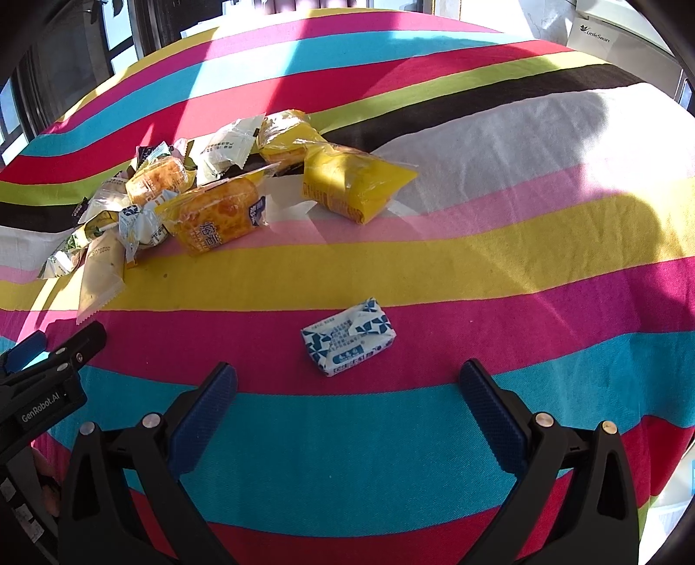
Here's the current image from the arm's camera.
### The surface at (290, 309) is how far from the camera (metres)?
0.130 metres

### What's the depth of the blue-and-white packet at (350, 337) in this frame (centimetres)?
11.1 centimetres

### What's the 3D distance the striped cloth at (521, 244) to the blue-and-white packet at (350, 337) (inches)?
4.6 inches

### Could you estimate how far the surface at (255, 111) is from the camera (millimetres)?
230 millimetres

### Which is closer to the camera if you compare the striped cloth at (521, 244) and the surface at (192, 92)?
The striped cloth at (521, 244)

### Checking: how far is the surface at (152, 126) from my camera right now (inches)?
9.0 inches

